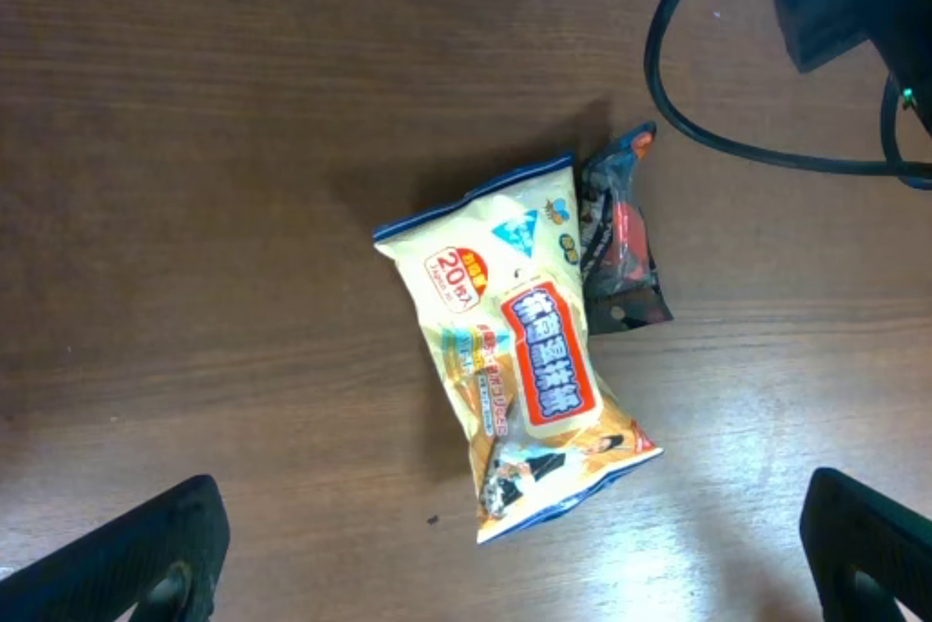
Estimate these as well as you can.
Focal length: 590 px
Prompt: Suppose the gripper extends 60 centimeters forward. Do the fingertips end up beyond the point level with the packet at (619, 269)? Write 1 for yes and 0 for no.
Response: 1

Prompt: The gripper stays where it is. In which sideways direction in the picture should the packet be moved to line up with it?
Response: left

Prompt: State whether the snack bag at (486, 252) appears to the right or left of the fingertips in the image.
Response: left

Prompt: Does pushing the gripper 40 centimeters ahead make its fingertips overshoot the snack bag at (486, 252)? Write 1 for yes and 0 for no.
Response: 1

